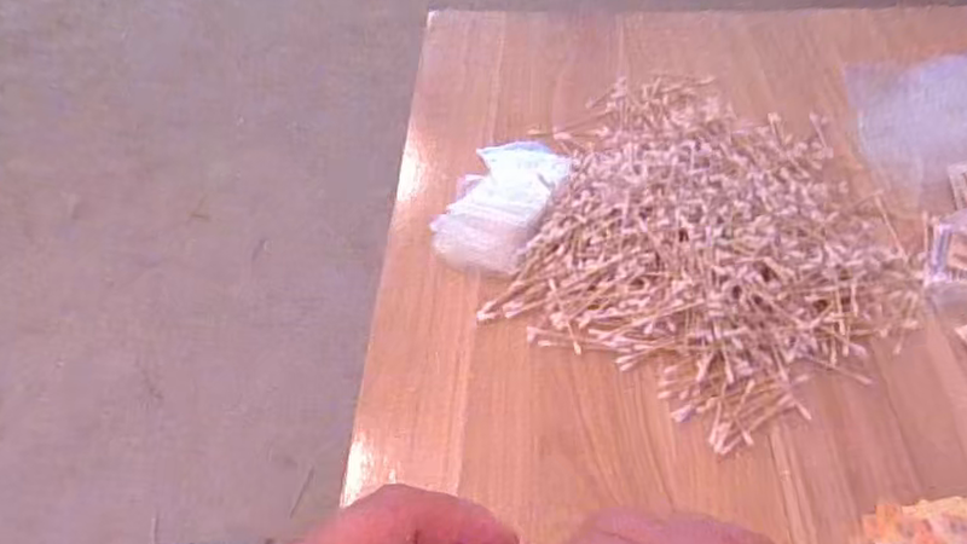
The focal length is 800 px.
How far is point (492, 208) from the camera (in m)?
0.72
